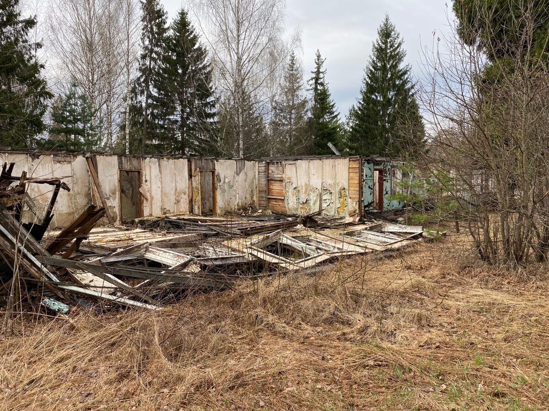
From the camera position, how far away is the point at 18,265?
148 inches

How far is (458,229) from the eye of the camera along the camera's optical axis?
7504mm

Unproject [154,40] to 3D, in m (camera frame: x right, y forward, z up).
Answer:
(-8.00, 23.28, 11.01)

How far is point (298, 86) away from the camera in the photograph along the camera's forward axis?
2839 cm

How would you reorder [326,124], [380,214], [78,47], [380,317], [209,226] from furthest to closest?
[326,124], [78,47], [380,214], [209,226], [380,317]

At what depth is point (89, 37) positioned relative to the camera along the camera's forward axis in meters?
18.0

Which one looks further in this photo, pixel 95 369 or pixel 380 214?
pixel 380 214

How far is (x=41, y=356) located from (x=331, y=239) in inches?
272

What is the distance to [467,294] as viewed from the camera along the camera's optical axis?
17.8 ft

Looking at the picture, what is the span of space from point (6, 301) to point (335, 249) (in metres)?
5.90

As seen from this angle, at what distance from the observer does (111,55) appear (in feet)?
62.7

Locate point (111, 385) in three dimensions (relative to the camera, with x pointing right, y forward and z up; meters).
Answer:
(-1.39, 2.98, -1.54)

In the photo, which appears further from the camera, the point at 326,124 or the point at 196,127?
the point at 326,124

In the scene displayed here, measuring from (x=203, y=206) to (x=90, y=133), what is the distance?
7622 millimetres

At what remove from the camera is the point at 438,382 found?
3035 millimetres

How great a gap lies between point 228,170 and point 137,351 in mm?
12146

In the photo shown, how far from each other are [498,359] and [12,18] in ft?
65.6

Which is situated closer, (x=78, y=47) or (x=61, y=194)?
(x=61, y=194)

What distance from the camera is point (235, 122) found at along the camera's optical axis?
1933cm

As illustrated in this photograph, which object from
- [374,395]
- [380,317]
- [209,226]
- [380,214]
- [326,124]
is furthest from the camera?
[326,124]

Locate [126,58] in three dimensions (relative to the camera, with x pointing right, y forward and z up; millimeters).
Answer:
(-8468, 20062, 8442)

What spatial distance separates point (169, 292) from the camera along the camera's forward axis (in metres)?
5.05

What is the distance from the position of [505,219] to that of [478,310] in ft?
7.71
